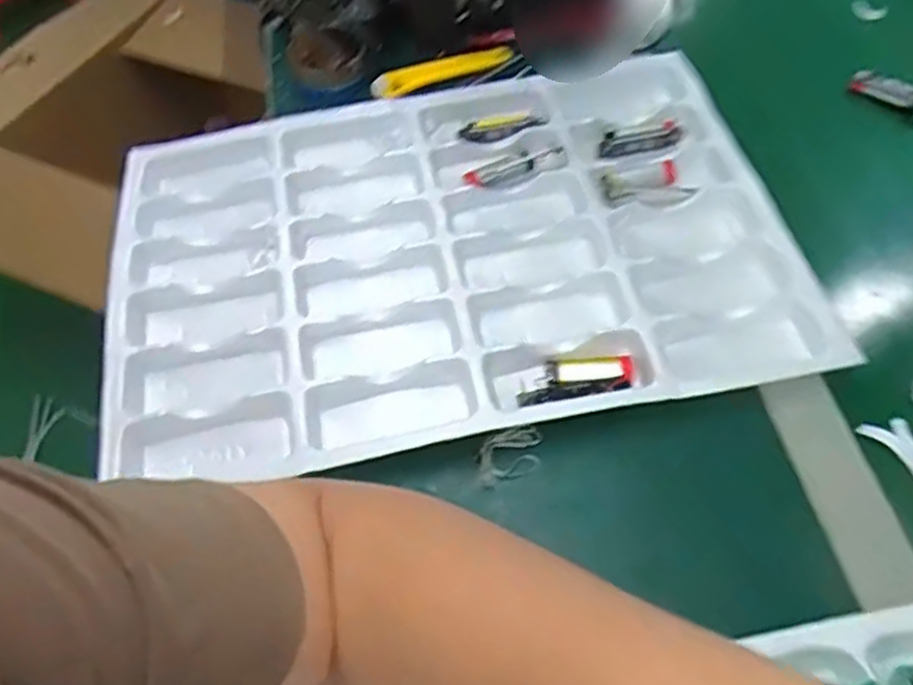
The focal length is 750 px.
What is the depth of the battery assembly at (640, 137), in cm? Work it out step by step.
Opposite edges: (597, 147), (683, 132)
Real span ≈ 6.8 cm
Span in the image = sqrt((683 - 597)^2 + (147 - 132)^2) = 87 px
Distance = focal length * real span / span in the image = 750 * 6.8 / 87 = 58.6 cm
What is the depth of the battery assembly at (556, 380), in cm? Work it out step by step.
Opposite edges: (496, 390), (634, 366)
Real span ≈ 8.8 cm
Span in the image = sqrt((634 - 496)^2 + (390 - 366)^2) = 140 px
Distance = focal length * real span / span in the image = 750 * 8.8 / 140 = 47.1 cm
